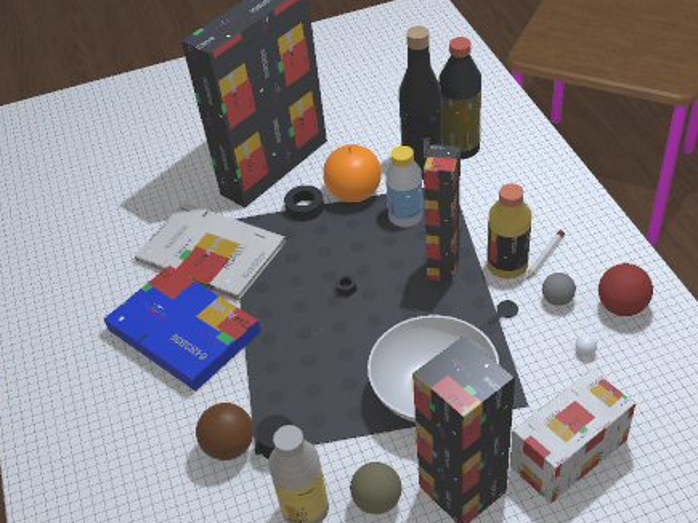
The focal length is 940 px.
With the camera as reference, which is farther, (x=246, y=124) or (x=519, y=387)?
(x=246, y=124)

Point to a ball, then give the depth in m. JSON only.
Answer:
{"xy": [559, 289], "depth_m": 1.188}

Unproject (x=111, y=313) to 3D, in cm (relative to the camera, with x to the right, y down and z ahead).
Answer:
(-31.1, 6.9, 124.0)

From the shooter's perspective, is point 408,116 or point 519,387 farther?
point 408,116

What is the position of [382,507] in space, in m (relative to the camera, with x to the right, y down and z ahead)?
(0.036, 0.264, 1.001)

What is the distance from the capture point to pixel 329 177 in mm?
1344

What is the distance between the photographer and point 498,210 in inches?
47.04

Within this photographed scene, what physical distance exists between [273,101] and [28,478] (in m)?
0.603

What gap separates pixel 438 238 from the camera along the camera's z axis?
1.205 meters

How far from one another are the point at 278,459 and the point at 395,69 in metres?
0.850

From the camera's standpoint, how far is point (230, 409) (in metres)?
1.071

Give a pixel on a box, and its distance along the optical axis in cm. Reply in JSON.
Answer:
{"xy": [257, 89], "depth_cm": 130.8}

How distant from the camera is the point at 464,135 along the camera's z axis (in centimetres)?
140.0

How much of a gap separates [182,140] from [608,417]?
0.835 meters

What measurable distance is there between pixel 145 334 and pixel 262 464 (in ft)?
0.805

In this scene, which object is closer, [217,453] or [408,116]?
[217,453]

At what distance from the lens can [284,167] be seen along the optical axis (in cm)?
143.2

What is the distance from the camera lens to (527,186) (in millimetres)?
1379

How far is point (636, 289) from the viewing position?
1149mm
